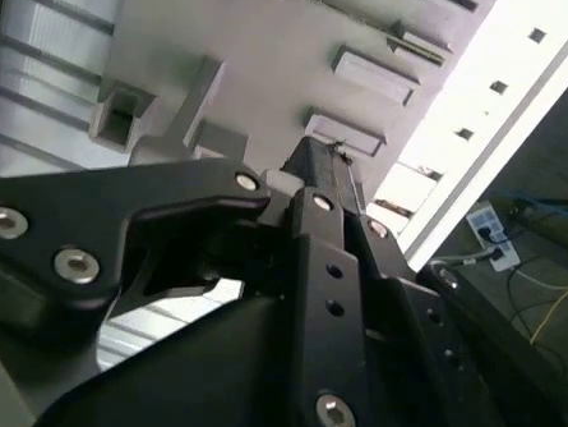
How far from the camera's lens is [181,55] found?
33.7cm

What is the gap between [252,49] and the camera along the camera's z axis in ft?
1.089

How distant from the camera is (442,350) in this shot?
8.7 centimetres

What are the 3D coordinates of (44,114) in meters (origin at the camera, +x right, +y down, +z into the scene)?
(-0.179, -0.074, 0.373)

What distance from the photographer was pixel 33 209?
0.250 feet

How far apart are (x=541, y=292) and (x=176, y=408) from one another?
5.451 ft

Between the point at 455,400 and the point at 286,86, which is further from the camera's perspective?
the point at 286,86

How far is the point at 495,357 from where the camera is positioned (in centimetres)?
10.3

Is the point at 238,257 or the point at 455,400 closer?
the point at 455,400

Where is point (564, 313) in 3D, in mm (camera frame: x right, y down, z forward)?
(861, 307, 1552)

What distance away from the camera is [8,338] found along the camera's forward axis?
69 millimetres

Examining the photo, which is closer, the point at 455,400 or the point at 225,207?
the point at 455,400

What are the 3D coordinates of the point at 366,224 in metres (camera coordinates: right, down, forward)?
(0.021, 0.003, 0.128)

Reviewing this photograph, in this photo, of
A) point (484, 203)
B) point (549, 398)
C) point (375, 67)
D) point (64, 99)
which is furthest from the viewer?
point (484, 203)

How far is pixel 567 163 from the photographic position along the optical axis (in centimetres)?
126.9

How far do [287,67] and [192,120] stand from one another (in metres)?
0.105

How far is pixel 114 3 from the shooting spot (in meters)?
0.325

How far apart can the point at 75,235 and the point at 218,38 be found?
0.280 metres

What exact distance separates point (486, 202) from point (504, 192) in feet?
0.170

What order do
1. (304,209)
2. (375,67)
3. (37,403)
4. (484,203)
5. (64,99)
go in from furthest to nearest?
(484,203) → (64,99) → (375,67) → (304,209) → (37,403)

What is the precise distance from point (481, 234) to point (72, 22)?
1.293 meters

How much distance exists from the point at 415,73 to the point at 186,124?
0.545 feet

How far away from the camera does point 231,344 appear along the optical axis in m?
0.077
